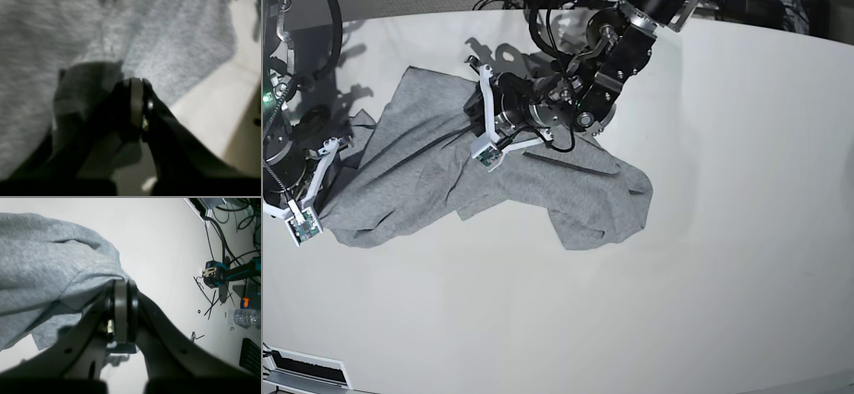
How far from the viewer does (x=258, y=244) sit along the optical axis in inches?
30.83

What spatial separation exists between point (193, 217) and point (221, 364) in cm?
50.8

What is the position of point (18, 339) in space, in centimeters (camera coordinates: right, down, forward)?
(-14.6, 5.6, 18.5)

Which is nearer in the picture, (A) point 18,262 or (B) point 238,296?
(A) point 18,262

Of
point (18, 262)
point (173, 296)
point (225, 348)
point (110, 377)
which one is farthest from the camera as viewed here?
point (225, 348)

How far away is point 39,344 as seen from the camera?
19.1cm

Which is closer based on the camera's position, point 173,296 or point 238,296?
point 173,296

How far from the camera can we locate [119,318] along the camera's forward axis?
9.1cm

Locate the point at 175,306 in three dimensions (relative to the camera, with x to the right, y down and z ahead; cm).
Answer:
(11.8, 2.7, 39.9)

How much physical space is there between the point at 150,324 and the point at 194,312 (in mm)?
412

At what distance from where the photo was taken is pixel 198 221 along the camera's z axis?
0.475 metres

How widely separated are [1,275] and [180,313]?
0.385 m

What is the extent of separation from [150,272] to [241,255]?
543 mm

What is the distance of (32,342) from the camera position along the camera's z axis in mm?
190

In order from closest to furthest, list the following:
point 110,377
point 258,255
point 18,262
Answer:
point 18,262 < point 110,377 < point 258,255

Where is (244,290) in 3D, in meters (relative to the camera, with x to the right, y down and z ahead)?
(0.487, -0.025, 0.660)

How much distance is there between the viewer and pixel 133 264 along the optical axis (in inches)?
12.59

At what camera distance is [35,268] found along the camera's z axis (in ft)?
0.425

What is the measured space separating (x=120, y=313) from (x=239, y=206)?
0.847 m

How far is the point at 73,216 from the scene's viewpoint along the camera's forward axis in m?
0.247

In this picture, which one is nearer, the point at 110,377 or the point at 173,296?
the point at 110,377

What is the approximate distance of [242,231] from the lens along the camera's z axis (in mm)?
676

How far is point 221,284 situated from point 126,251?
335 mm
